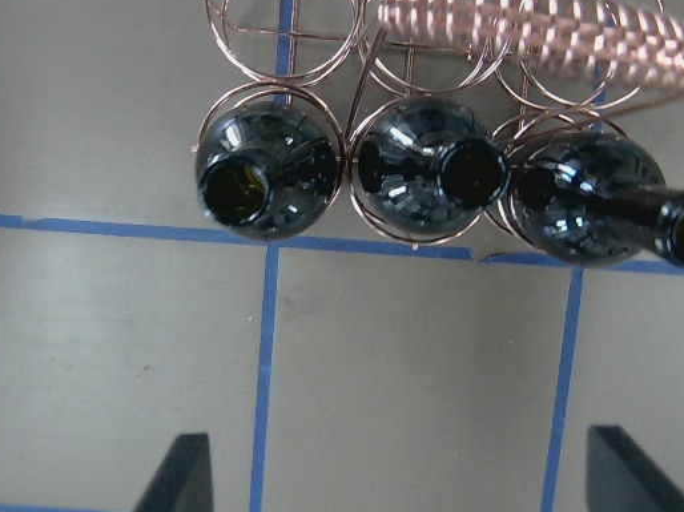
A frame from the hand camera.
Distance from the claw tips to the bottle at (590, 201) is estimated at 178 mm.
